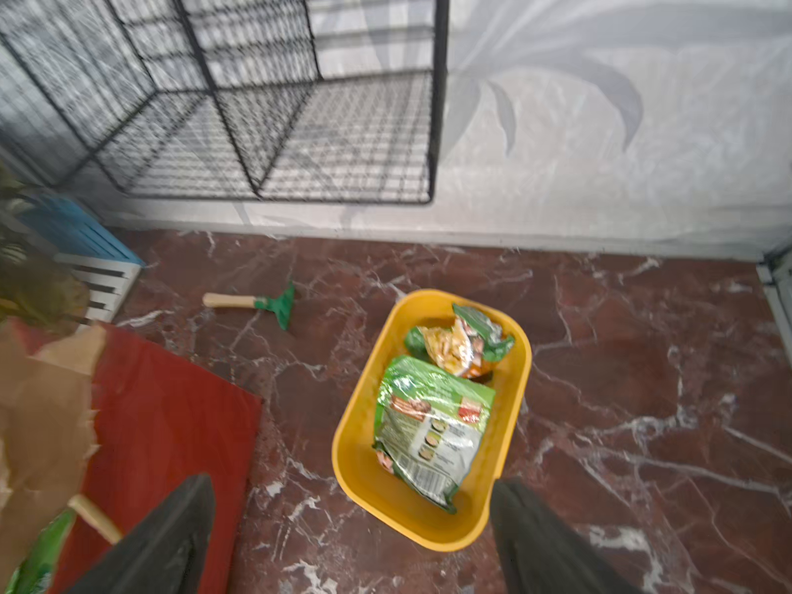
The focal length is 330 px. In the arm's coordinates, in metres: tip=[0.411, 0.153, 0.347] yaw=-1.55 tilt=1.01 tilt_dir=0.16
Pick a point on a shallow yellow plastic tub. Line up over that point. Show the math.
Shallow yellow plastic tub: at (384, 496)
Where the gripper would land: (411, 504)
Offset right in the picture ≈ -0.028 m
Offset up in the picture ≈ 0.008 m
Picture right, in the arm's axes = (cos(yaw), sin(yaw)) = (cos(-1.55), sin(-1.55)) = (0.021, -1.000)
Picture up, in the arm's axes = (-sin(yaw), cos(yaw)) = (1.000, 0.021)
Move = offset right * picture right + offset up * picture up = -0.028 * (0.021, -1.000) + 0.008 * (1.000, 0.021) = (0.007, 0.028) m
New position = tip + move = (0.411, 0.153) + (0.007, 0.028) = (0.418, 0.181) m
Distance to move = sqrt(0.007^2 + 0.028^2) = 0.029 m
Lined up before moving (within 0.02 m)? 0.029 >= 0.02, so no
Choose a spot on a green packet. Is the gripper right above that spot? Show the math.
Green packet: at (434, 409)
Where the gripper would land: (411, 504)
Offset right in the picture ≈ 0.035 m
Offset up in the picture ≈ 0.093 m
Picture right, in the arm's axes = (cos(yaw), sin(yaw)) = (cos(-1.55), sin(-1.55)) = (0.021, -1.000)
Picture up, in the arm's axes = (-sin(yaw), cos(yaw)) = (1.000, 0.021)
Move = offset right * picture right + offset up * picture up = 0.035 * (0.021, -1.000) + 0.093 * (1.000, 0.021) = (0.094, -0.033) m
New position = tip + move = (0.411, 0.153) + (0.094, -0.033) = (0.505, 0.120) m
Distance to move = sqrt(0.094^2 + (-0.033)^2) = 0.100 m
Lined up (within 0.02 m)? 0.100 >= 0.02, so no
